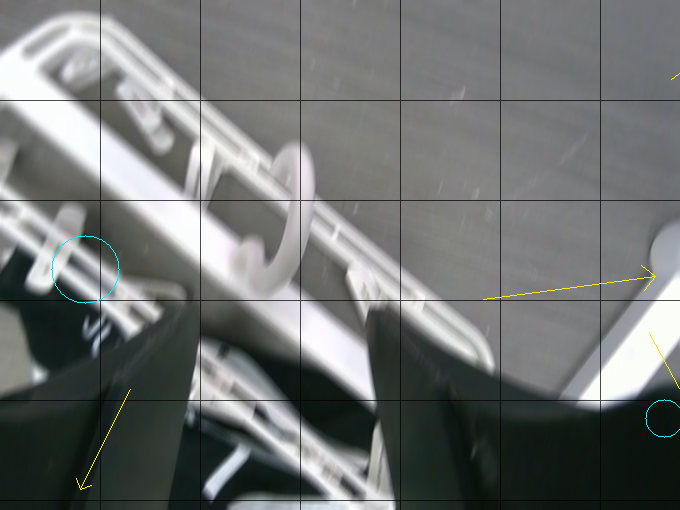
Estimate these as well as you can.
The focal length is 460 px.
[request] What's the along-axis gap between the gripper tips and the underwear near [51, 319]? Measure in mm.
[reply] 72
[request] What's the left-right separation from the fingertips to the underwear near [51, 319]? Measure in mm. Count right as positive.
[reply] -143
